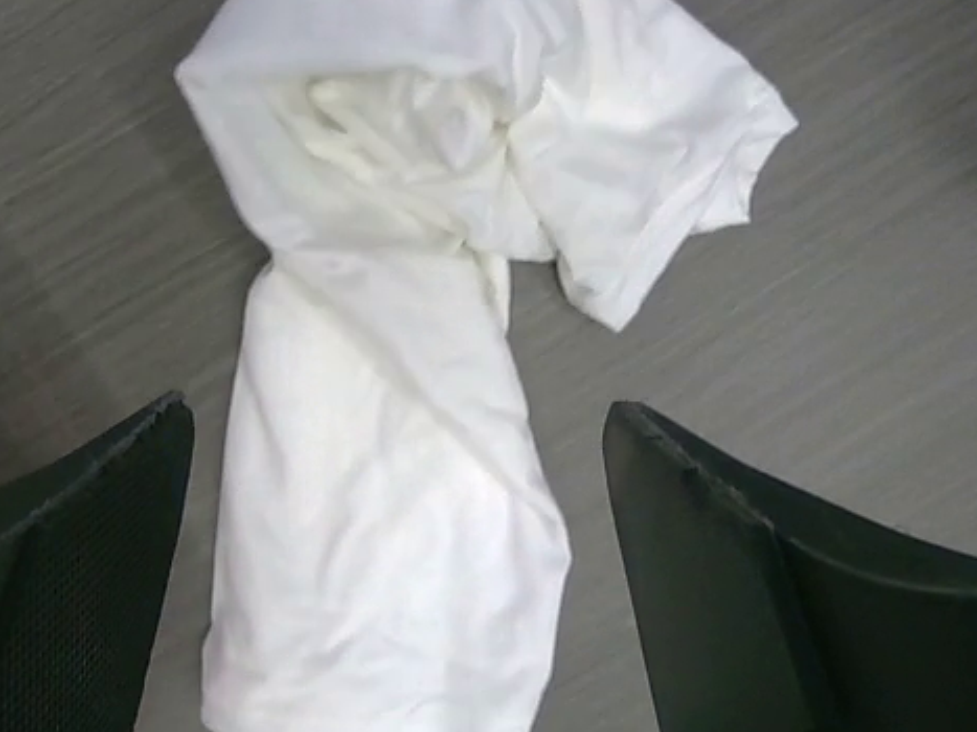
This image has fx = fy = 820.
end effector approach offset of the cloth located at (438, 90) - 16.1 centimetres
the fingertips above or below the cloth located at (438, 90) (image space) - below
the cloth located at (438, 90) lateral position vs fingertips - 1.0 centimetres right
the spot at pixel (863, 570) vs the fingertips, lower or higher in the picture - lower
